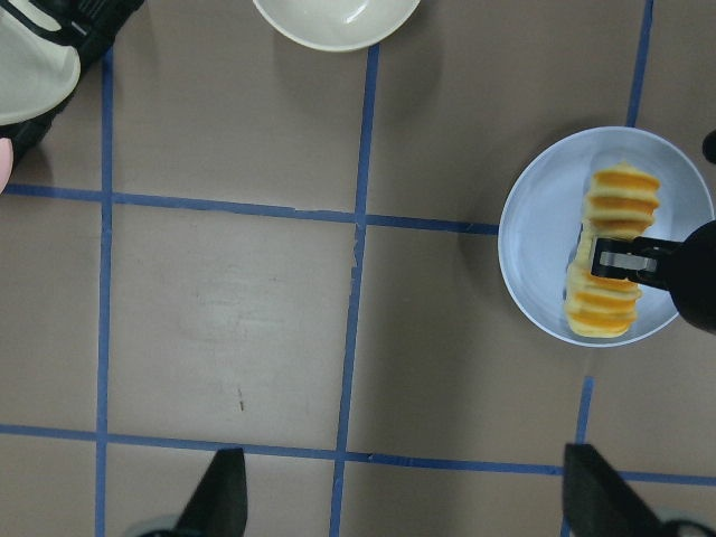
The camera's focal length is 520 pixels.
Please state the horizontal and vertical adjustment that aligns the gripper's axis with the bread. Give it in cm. right: 21 cm, then up: 8 cm
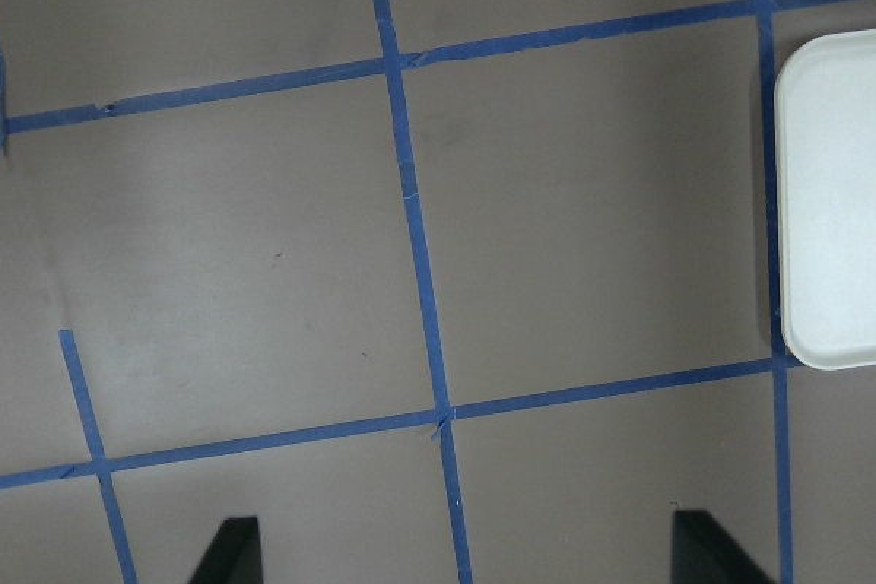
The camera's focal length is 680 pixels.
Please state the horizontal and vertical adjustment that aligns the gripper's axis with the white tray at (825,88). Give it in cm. right: 26 cm, then up: 15 cm
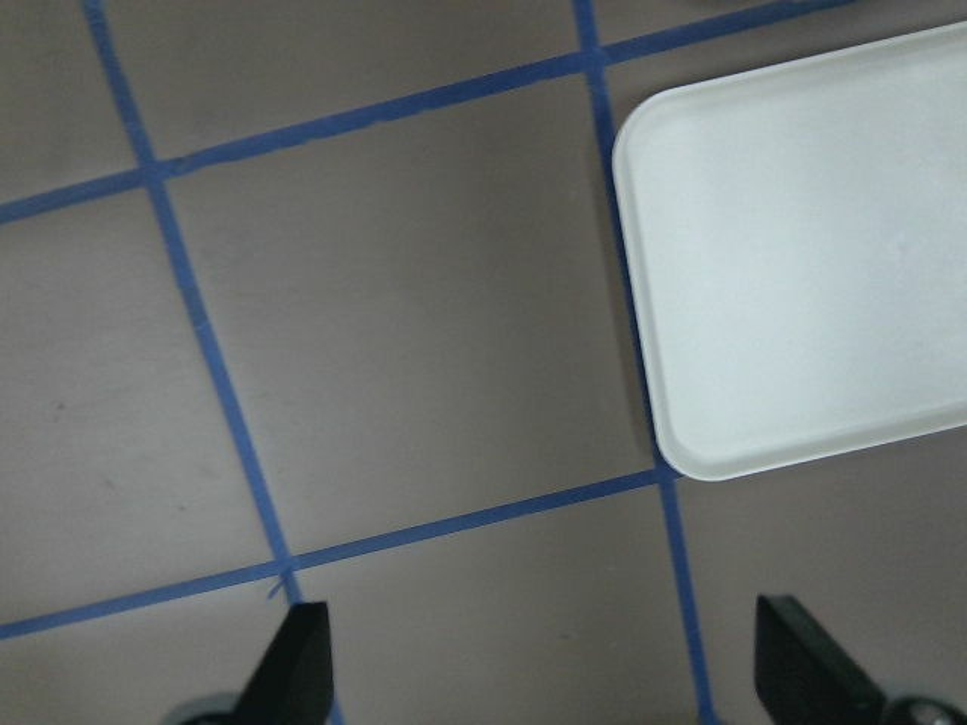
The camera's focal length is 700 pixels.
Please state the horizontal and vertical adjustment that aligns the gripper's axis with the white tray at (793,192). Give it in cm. right: 16 cm, then up: 13 cm
